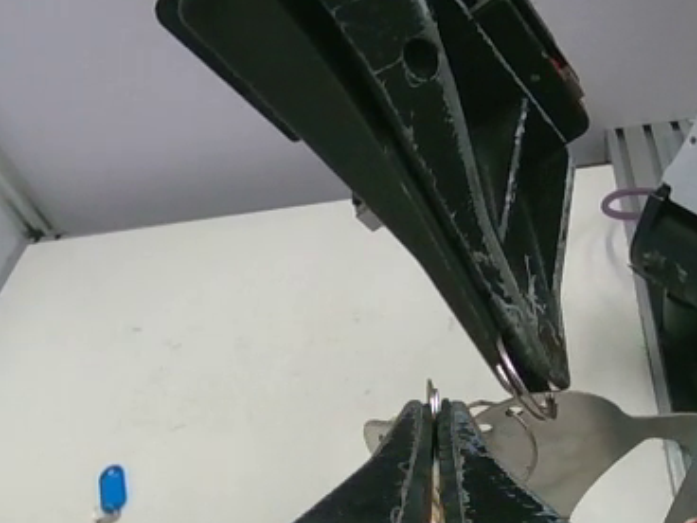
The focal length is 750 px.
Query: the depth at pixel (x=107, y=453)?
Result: roughly 679 millimeters
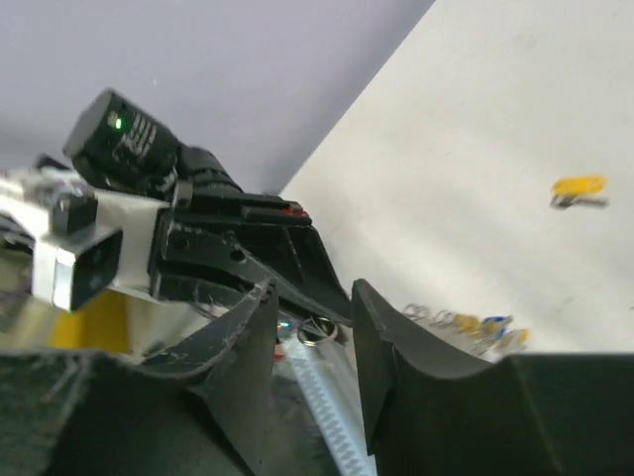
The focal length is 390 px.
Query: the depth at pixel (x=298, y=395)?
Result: roughly 576 millimeters
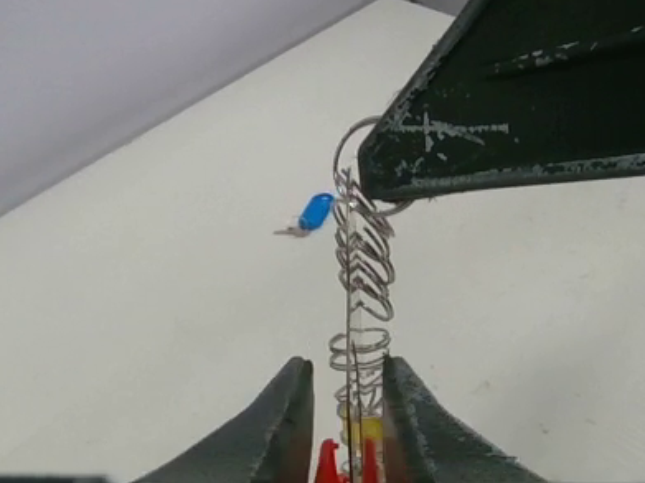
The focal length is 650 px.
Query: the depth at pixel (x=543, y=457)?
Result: roughly 389 millimeters
